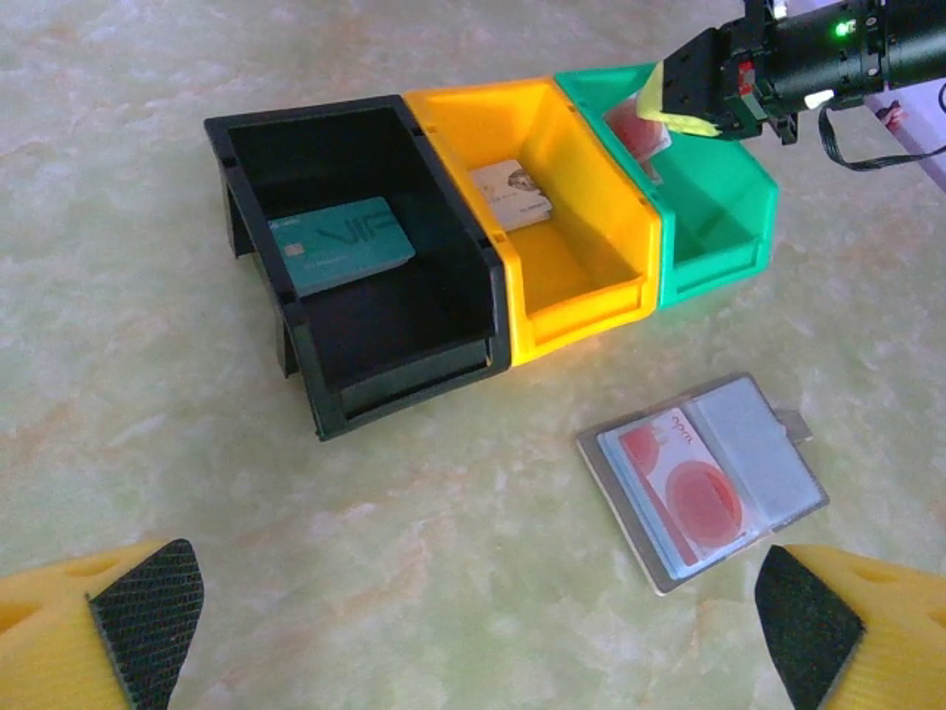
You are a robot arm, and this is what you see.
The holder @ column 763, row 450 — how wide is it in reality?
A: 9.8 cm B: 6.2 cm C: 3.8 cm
A
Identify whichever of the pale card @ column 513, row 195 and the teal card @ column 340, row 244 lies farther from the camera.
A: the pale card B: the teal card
A
